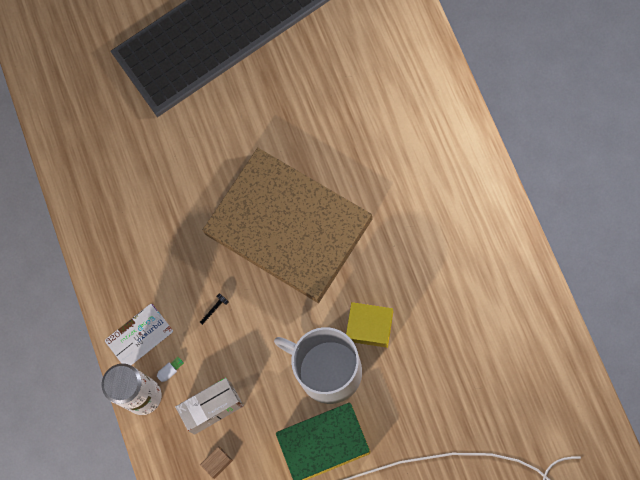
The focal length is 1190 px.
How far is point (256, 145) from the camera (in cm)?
176.2
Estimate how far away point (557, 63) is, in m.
2.458
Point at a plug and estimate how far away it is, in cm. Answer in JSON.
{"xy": [169, 369], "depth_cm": 167.2}
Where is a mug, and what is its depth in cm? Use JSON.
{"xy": [325, 364], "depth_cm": 166.4}
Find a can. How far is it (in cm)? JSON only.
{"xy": [131, 389], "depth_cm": 154.5}
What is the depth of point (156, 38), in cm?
180.1
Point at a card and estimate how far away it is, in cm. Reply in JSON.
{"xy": [139, 335], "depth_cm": 170.0}
